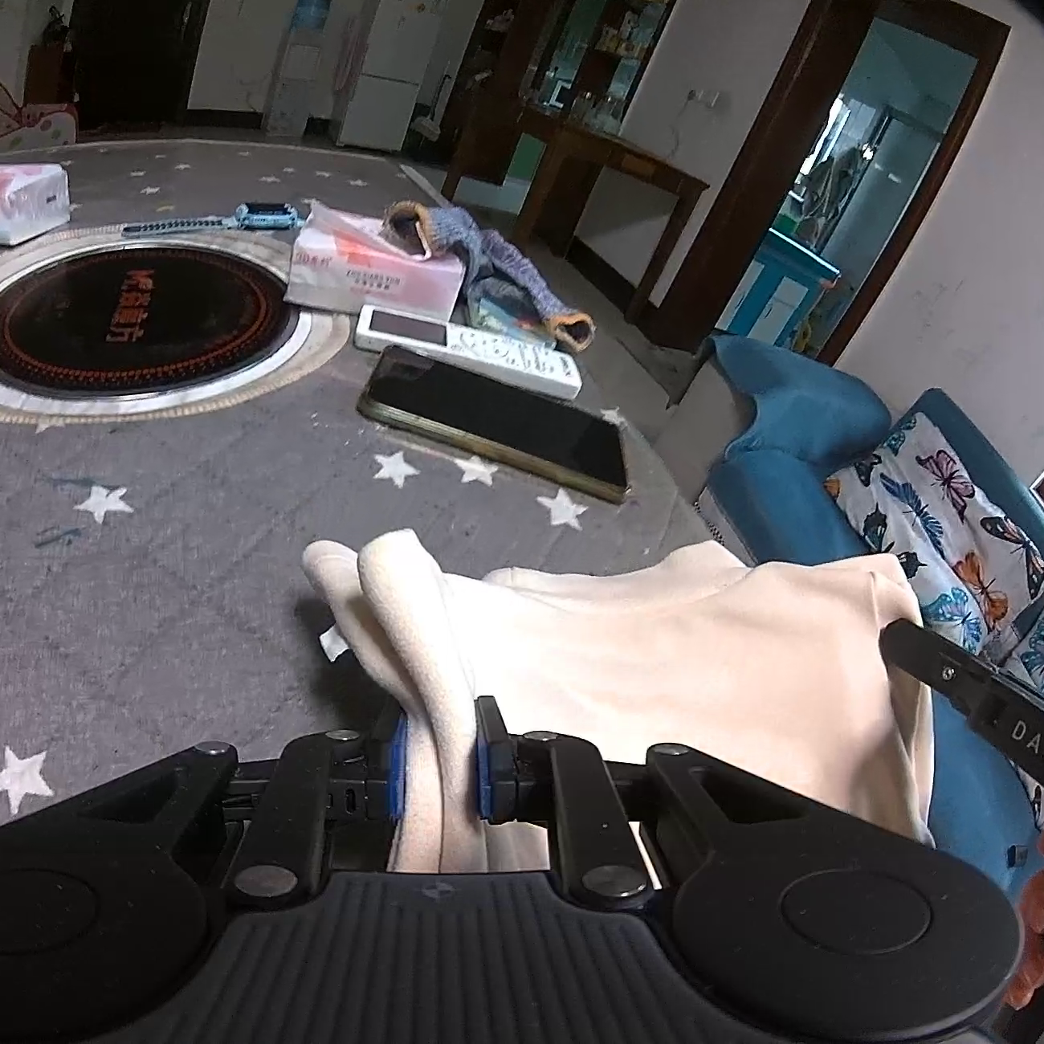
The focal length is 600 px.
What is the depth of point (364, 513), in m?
0.28
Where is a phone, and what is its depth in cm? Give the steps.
Position in the image: (524, 429)
Edge pixels: (370, 377), (625, 465)
Apparent span = sqrt((625 - 370)^2 + (465 - 377)^2) = 270 px
Actual span ≈ 16.3 cm
Distance from the camera = focal length * actual span / apparent span = 600 * 16.3 / 270 = 36.2 cm
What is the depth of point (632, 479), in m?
0.36
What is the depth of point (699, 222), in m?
2.05
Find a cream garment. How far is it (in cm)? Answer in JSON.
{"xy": [760, 668], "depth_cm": 19.6}
